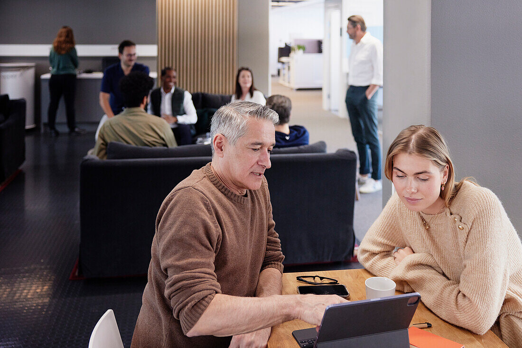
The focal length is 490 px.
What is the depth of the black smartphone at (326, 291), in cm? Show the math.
Opposite edges: (297, 288), (349, 293)
True size parallel to the image plane ≈ 17.9 cm
Size in the image = √((349 - 297)² + (293 - 288)²) = 52 px
Depth = focal length × true size / size in the image = 490 × 17.9 / 52 = 168.7 cm
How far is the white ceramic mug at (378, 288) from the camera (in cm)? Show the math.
Opposite edges: (365, 287), (395, 287)
True size parallel to the image plane ≈ 9.7 cm
Size in the image = 395 - 365 = 30 px
Depth = focal length × true size / size in the image = 490 × 9.7 / 30 = 158.4 cm
